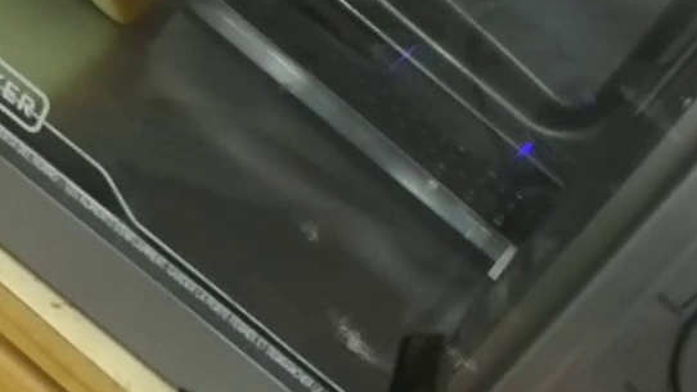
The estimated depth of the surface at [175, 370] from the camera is 9.3 in.
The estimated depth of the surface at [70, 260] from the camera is 9.4 in.
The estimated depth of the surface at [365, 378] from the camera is 9.3 in.
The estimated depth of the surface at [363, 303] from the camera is 10.8 in.
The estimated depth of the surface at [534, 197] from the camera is 13.2 in.
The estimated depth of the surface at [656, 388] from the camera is 7.3 in.
